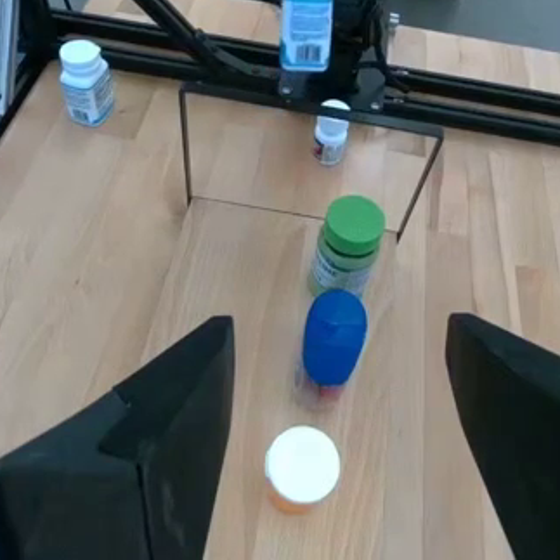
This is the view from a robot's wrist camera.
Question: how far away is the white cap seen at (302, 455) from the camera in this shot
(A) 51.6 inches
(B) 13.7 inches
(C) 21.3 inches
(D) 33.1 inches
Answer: (B) 13.7 inches

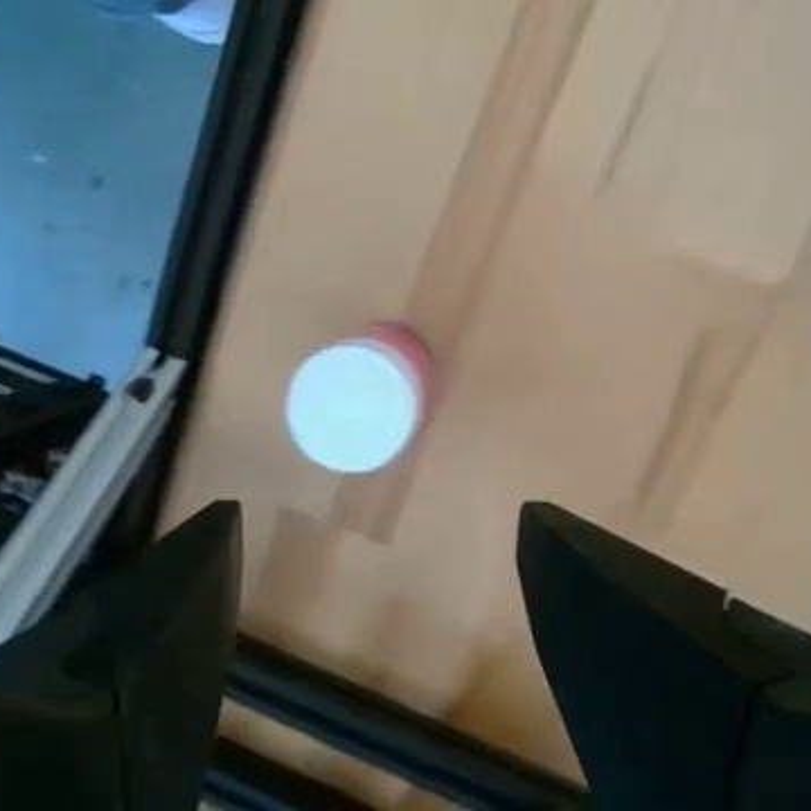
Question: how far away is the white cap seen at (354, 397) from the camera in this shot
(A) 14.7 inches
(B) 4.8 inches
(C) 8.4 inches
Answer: (C) 8.4 inches

